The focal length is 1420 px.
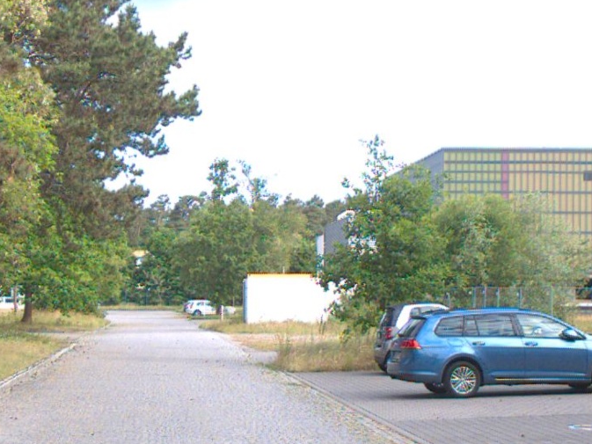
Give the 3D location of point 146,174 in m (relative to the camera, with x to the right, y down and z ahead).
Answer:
(-5.17, -1.58, 49.09)

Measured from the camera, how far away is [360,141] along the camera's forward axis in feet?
122

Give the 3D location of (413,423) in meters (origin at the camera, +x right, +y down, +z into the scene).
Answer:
(1.65, 2.70, 20.16)

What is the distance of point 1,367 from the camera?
29.3m

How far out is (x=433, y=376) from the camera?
2494 cm

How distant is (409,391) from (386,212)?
34.1 feet

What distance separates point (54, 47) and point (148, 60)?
4593mm

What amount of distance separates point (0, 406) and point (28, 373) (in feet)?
31.6

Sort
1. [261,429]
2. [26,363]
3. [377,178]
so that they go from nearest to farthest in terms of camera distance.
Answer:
[261,429], [26,363], [377,178]

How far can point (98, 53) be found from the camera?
39.2 meters

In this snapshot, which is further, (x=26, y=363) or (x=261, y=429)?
(x=26, y=363)

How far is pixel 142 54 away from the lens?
39.7 meters

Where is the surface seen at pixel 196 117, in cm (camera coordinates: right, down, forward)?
(-346, -345, 4928)

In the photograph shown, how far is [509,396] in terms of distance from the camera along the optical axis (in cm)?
2423

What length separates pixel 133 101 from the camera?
39.6 m

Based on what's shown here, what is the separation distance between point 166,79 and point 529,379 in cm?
2156

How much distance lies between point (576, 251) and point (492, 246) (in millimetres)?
5356

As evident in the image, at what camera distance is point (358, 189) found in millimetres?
37336

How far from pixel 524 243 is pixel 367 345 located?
43.4 m

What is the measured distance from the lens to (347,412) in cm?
2193

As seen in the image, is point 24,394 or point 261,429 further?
point 24,394

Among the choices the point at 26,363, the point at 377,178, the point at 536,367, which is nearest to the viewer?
the point at 536,367
